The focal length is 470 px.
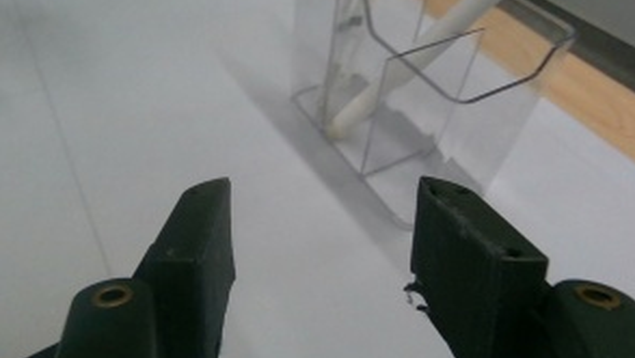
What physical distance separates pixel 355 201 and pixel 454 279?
0.174 metres

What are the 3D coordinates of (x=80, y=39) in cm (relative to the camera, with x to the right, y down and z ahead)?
(-17.6, -10.4, 33.9)

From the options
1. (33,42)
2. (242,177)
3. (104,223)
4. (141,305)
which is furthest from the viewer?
(33,42)

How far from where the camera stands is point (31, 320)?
7.73 inches

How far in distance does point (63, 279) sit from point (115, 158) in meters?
0.080

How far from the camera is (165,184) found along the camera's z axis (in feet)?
0.834

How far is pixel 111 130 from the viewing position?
0.279m

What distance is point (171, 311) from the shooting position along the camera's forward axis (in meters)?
0.071

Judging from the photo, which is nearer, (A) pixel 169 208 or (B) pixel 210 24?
(A) pixel 169 208

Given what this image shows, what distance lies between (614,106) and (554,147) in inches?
4.26

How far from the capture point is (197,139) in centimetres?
28.0

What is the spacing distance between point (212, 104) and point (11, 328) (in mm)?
171

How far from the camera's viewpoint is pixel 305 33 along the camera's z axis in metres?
0.264

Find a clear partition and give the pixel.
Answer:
(398, 83)

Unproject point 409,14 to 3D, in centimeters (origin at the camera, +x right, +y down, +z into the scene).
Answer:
(4.9, -8.8, 25.7)

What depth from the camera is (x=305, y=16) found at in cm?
25.7

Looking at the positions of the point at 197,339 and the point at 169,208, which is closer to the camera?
the point at 197,339

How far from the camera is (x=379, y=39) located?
20.9cm
